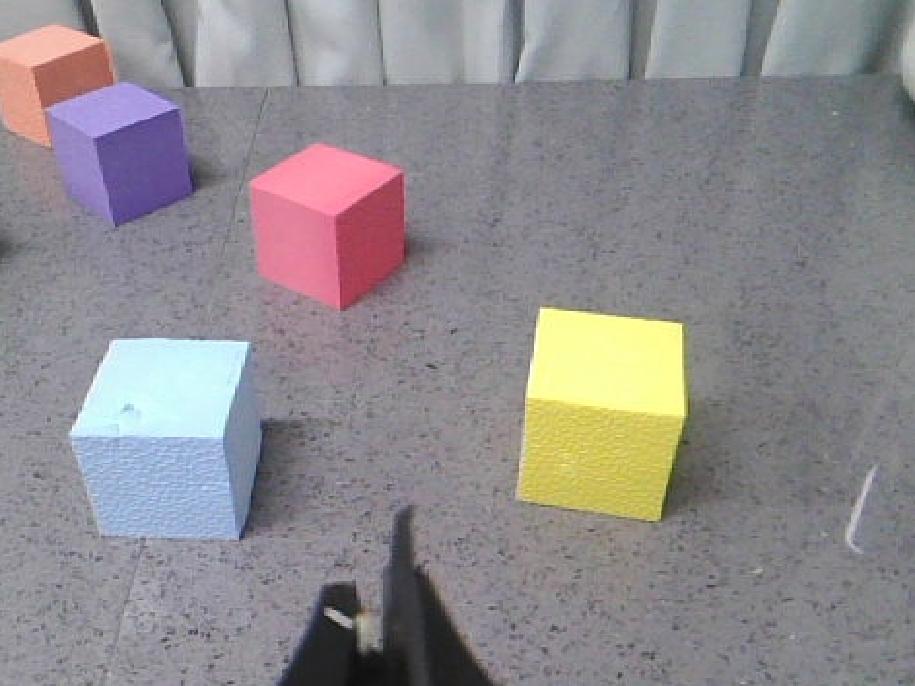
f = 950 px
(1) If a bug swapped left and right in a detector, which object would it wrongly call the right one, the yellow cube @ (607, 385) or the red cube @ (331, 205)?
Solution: the red cube
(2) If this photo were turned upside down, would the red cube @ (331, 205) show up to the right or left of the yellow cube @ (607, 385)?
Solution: right
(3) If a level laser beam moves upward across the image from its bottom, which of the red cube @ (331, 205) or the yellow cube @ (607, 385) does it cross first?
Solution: the yellow cube
